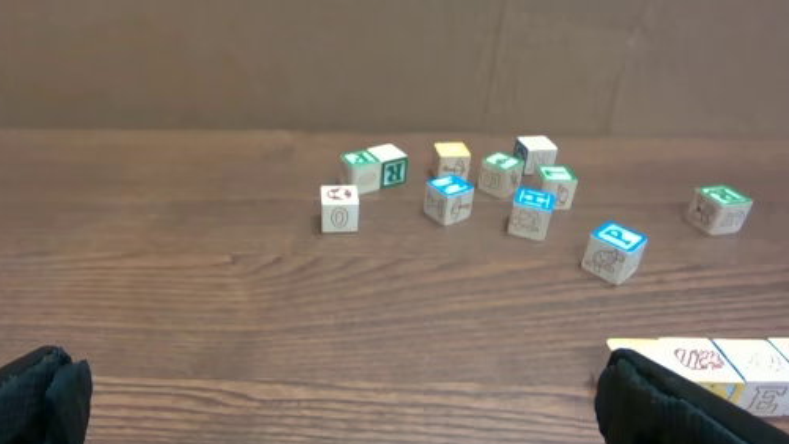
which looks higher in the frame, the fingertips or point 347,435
the fingertips
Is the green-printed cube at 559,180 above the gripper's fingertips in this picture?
yes
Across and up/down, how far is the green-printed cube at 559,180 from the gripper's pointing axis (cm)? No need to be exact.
right 21 cm; down 11 cm
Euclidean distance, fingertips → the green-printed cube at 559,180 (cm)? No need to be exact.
41 cm
